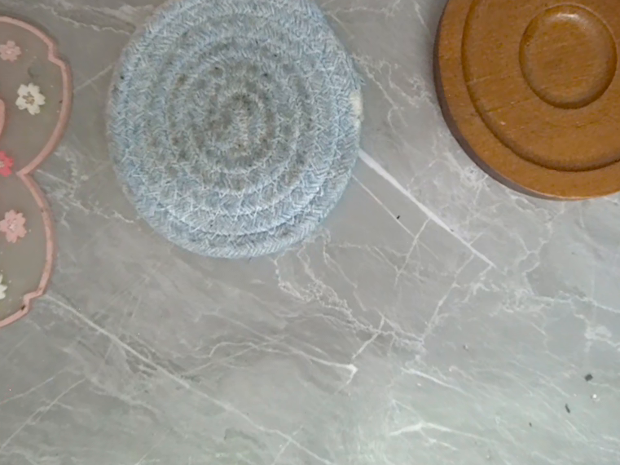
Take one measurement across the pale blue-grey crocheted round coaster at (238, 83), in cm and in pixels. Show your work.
Real size: about 10.2 cm
Edges: (109, 117), (360, 117)
Apparent size = 360 - 109 = 251 px
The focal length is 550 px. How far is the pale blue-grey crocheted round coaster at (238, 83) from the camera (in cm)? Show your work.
Depth = focal length * real size / apparent size = 550 * 10.2 / 251 = 22.4 cm
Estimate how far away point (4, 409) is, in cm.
22.1
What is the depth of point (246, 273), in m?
0.226
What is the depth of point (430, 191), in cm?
22.9
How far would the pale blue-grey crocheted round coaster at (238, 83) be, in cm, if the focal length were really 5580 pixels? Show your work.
Depth = focal length * real size / apparent size = 5580 * 10.2 / 251 = 226.8 cm
